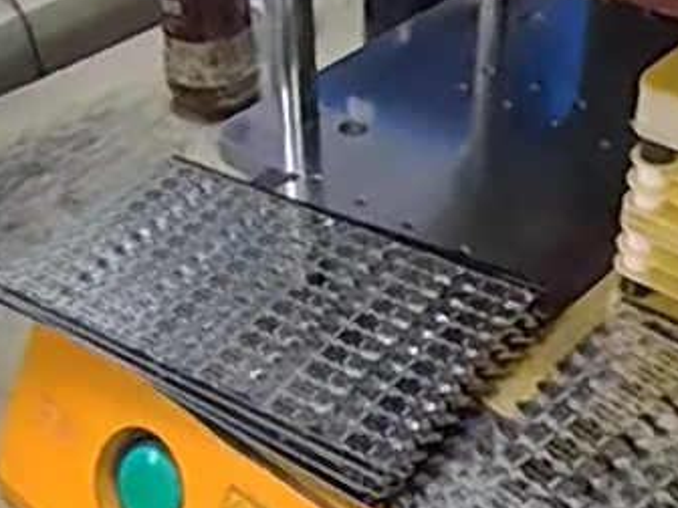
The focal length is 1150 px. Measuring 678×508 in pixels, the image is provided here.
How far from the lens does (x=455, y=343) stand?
1.442ft

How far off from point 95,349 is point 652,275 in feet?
0.713

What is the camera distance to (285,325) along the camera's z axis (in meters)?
0.453

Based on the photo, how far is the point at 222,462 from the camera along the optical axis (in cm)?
42.8

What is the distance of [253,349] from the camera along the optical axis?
44.2 cm

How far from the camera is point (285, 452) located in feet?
1.350

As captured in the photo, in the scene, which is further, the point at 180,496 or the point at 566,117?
the point at 566,117

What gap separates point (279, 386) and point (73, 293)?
0.104 metres

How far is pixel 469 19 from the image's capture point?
71.4 cm

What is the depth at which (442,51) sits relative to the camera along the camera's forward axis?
0.718 m

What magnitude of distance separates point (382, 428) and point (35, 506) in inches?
6.90

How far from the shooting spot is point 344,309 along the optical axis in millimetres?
461

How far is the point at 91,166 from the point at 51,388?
27.2cm

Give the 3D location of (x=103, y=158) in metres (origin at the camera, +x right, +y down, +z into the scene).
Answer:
(-0.152, -0.062, 0.740)

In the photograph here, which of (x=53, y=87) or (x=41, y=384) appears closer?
(x=41, y=384)

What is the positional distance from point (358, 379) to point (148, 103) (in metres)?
0.442

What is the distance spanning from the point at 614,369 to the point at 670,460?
3.9 cm

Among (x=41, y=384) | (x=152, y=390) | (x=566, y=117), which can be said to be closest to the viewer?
(x=152, y=390)

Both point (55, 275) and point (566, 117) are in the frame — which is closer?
point (55, 275)

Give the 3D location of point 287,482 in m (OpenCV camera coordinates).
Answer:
(-0.019, 0.082, 0.412)

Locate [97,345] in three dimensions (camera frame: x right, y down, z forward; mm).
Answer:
(-96, 37, 457)

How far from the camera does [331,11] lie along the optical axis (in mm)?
912

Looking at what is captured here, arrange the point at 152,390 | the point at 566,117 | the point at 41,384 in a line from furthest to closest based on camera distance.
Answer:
the point at 566,117 > the point at 41,384 > the point at 152,390
